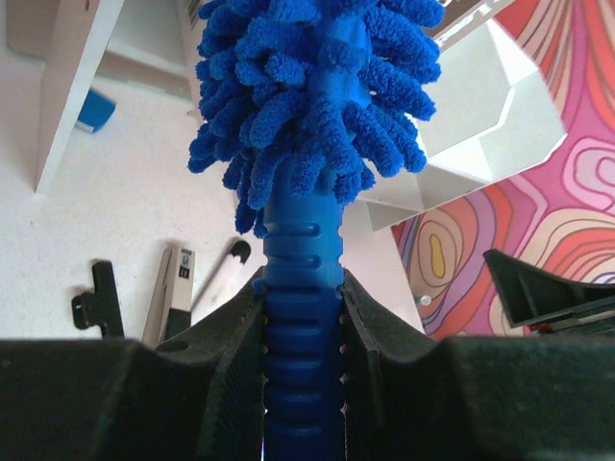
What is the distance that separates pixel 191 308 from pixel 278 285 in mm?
388

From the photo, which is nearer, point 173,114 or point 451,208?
point 173,114

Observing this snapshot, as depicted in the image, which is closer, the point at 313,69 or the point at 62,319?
the point at 313,69

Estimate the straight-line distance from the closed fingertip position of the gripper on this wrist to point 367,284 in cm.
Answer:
57.1

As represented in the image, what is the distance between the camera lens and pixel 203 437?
0.057m

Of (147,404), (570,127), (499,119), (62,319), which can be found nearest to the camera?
(147,404)

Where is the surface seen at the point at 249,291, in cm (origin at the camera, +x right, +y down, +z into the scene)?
(-1.8, 1.9, 11.5)

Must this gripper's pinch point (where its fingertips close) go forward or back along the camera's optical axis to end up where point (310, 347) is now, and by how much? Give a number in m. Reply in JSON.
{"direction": "back", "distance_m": 0.045}

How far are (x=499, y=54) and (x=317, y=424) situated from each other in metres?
0.459

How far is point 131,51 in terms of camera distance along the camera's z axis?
248 millimetres

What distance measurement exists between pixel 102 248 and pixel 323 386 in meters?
0.398

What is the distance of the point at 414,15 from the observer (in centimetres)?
10.5

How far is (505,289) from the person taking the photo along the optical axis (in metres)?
0.362

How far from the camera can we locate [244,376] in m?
0.075

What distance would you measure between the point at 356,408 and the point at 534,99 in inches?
24.47

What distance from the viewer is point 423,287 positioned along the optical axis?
849 mm

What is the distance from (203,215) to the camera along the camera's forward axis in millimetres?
523

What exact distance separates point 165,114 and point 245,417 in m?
0.536

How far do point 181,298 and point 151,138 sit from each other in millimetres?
231

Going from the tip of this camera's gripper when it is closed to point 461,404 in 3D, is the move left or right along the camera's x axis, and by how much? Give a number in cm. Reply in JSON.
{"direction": "right", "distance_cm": 1.8}

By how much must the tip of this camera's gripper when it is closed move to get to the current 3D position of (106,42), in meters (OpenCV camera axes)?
(-0.125, -0.136, 0.085)

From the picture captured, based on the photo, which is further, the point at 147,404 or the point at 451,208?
the point at 451,208

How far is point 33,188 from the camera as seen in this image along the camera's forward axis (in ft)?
1.303

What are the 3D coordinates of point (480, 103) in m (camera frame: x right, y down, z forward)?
(0.199, -0.146, 0.430)

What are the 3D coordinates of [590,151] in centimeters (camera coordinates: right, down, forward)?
(46.0, -12.8, 60.7)

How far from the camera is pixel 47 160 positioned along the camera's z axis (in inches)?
13.55

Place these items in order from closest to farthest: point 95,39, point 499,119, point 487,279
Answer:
point 95,39, point 499,119, point 487,279
